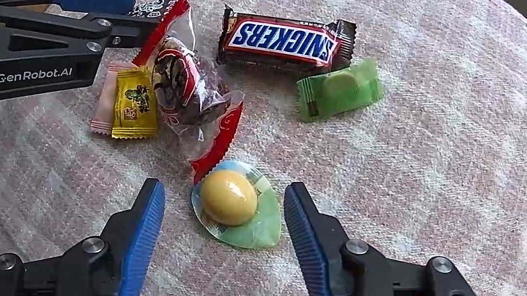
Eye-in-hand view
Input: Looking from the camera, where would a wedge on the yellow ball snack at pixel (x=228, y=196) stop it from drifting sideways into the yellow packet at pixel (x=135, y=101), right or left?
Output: left
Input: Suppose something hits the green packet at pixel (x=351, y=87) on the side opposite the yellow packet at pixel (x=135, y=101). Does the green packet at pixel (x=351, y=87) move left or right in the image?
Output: left
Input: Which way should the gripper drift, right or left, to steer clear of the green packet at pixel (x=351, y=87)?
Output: left
